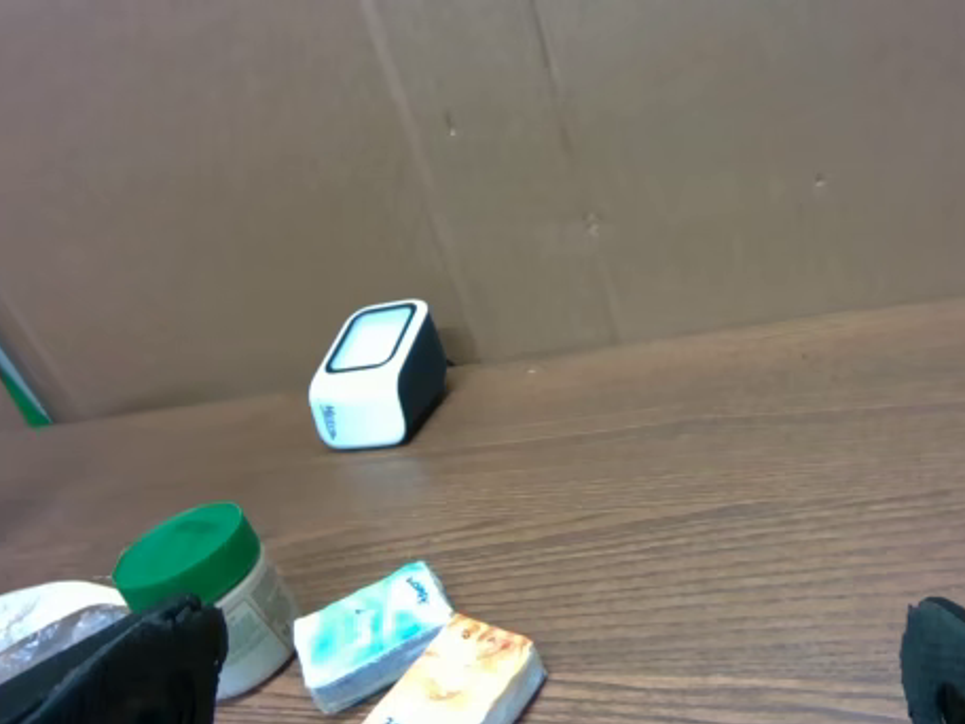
How much do the fingers need to go left or right to get in line with the round green lid?
A. 192 mm right
B. 192 mm left
B. 192 mm left
how far in front of the tool tip is the round green lid, along the approach
A. 385 mm
B. 198 mm
B. 198 mm
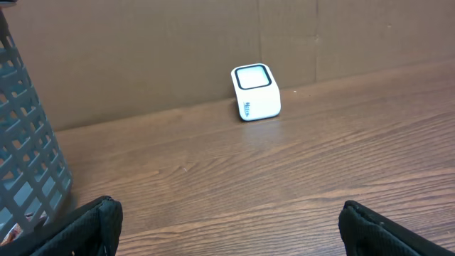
How much do the fingers need to go left or right to get in line with the grey basket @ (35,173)?
A. 222 mm left
B. 222 mm right
A. 222 mm left
how far in front of the tool tip is the grey basket, along the approach
A. 143 mm
B. 16 mm
C. 68 mm
D. 33 mm
A. 143 mm
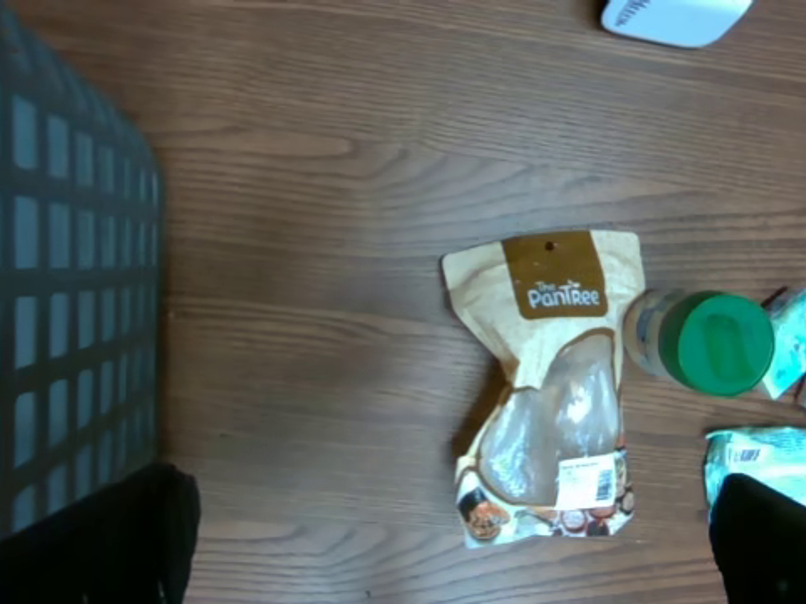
How much do the fingers need to go left or right to get in line with the green cap?
A. 166 mm right
B. 166 mm left
A. 166 mm right
how far in front of the tool tip is the grey basket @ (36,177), along the approach
A. 14 mm
B. 30 mm
C. 62 mm
D. 131 mm
D. 131 mm
